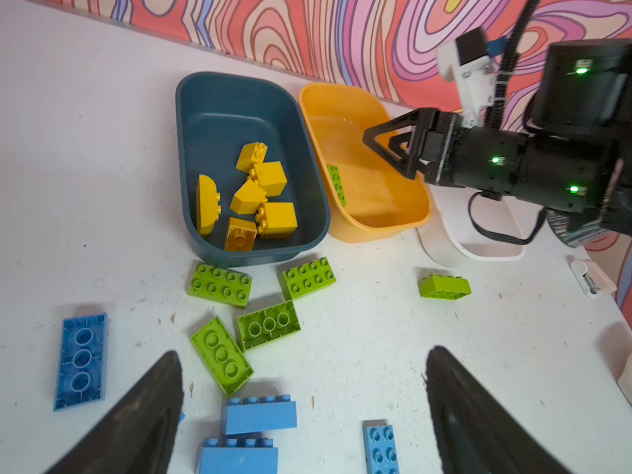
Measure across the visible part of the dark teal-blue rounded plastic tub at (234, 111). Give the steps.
Actual span ~ 17.4 cm
Opposite edges: (180, 173), (315, 159)
Span in pixels = sqrt((315 - 180)**2 + (173 - 159)**2) = 136 px
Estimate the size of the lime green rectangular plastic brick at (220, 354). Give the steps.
Actual span ~ 6.4 cm
Opposite edges: (203, 327), (241, 385)
Span in pixels = sqrt((241 - 203)**2 + (385 - 327)**2) = 69 px
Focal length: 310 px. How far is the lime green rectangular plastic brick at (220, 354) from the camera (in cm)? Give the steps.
Distance from the camera = focal length * actual span / span in pixels = 310 * 6.4 / 69 = 28.8 cm
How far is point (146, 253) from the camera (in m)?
0.334
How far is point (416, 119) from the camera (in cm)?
31.3
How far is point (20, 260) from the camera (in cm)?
29.1
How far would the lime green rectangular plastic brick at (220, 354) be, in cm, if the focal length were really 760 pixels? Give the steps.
Distance from the camera = focal length * actual span / span in pixels = 760 * 6.4 / 69 = 70.5 cm
